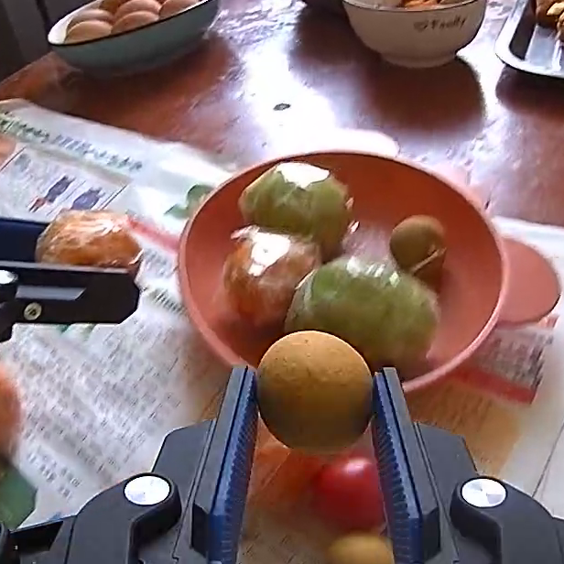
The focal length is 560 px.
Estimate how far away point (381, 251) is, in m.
0.266
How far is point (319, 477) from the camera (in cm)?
16.9
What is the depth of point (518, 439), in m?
0.189
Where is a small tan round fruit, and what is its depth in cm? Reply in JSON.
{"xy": [313, 390], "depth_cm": 11.2}
